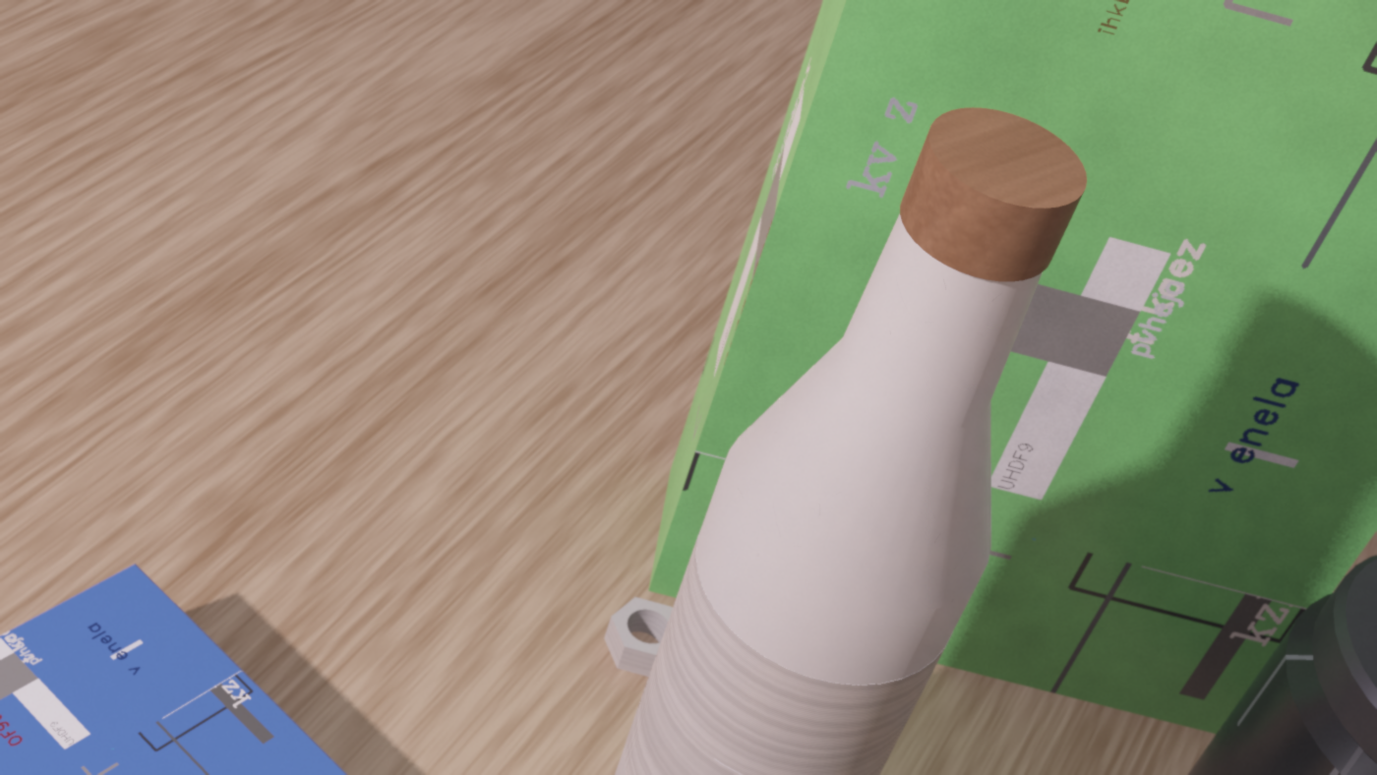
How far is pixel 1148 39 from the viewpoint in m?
0.41

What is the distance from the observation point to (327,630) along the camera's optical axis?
50.7 cm

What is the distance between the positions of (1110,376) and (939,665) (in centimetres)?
12.3

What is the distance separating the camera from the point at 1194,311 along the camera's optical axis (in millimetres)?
455

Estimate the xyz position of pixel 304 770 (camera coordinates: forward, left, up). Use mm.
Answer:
(439, 92, -92)

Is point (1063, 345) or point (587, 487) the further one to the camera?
point (587, 487)

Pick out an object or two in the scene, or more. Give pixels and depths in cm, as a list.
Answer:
- nut (633,622): 52.9 cm

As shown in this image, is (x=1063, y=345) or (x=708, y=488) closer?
(x=1063, y=345)

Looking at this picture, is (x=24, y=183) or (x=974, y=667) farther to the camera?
(x=24, y=183)

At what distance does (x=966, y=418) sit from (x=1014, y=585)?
0.597 feet

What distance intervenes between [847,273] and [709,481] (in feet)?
0.27

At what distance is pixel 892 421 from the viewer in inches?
13.89

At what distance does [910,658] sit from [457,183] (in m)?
0.34

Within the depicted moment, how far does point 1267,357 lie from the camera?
18.17 inches

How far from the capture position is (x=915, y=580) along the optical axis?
0.37 m

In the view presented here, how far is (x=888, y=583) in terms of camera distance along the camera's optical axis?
0.37m

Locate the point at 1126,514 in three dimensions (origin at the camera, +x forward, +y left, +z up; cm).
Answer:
(50.2, -12.1, -3.5)

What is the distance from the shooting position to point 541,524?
55.5 cm
